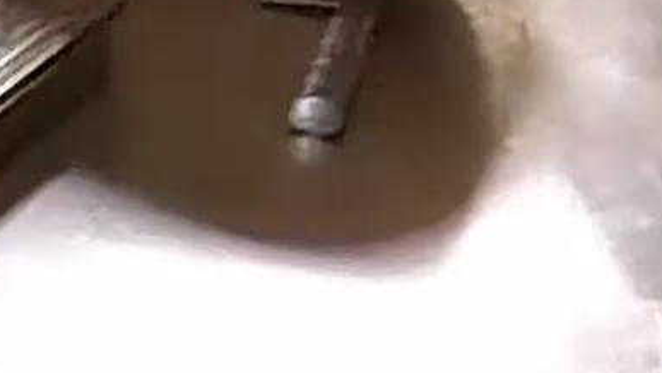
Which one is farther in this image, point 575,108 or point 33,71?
point 575,108

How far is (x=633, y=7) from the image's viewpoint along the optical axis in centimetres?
95.1

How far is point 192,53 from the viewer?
89.5 centimetres

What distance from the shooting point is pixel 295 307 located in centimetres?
79.5

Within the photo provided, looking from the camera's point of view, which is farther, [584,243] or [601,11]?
[601,11]

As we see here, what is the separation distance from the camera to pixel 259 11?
90.3 centimetres

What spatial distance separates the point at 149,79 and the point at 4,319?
0.226m

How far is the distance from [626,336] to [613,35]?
242 millimetres

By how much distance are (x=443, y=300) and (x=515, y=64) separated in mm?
171

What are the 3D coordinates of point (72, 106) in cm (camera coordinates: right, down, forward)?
(-17.4, -5.3, 90.7)

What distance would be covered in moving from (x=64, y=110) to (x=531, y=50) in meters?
0.310

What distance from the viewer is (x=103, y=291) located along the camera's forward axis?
76.8cm

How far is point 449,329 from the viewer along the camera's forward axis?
0.802 meters

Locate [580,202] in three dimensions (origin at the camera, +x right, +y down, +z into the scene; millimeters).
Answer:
(145, 9, 813)

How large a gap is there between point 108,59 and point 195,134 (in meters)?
0.078

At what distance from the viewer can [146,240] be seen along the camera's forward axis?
31.39 inches

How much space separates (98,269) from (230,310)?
0.260 ft

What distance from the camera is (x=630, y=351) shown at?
2.467 ft

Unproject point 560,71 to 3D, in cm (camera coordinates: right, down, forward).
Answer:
(14.6, -7.4, 89.3)

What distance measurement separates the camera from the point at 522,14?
917 millimetres

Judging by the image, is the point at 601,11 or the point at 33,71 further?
the point at 601,11
